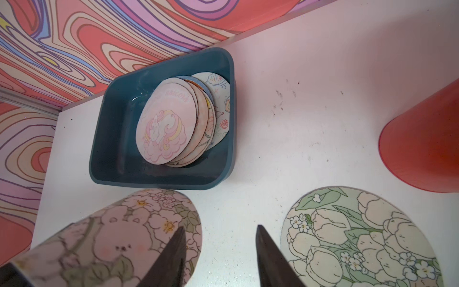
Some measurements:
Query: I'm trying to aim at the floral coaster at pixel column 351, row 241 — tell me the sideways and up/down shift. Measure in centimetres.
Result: 18.5 cm right, 13.3 cm down.
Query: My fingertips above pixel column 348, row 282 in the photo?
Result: Yes.
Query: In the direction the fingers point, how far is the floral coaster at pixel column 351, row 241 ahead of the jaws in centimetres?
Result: 8.6 cm.
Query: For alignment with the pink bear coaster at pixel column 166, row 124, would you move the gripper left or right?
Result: Left.
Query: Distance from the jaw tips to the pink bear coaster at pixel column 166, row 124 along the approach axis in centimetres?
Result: 27.5 cm.
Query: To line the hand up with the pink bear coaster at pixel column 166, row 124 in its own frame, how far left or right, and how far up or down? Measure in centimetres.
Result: 12.7 cm left, 3.7 cm down.
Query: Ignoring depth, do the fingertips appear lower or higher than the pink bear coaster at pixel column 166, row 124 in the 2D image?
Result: Lower.
